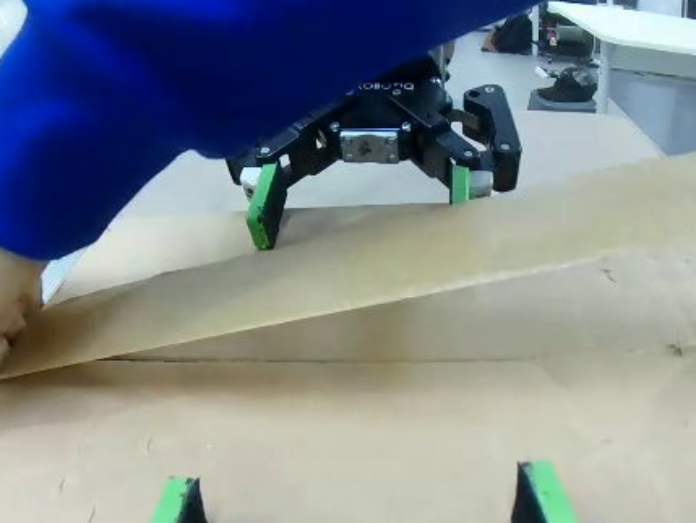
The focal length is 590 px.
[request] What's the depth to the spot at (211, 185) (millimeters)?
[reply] about 608 mm
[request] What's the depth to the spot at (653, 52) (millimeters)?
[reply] about 1250 mm
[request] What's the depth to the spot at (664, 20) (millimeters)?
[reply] about 1574 mm
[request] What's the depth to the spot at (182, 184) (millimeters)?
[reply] about 620 mm
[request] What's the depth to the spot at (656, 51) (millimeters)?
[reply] about 1245 mm
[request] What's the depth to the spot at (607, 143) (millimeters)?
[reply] about 632 mm
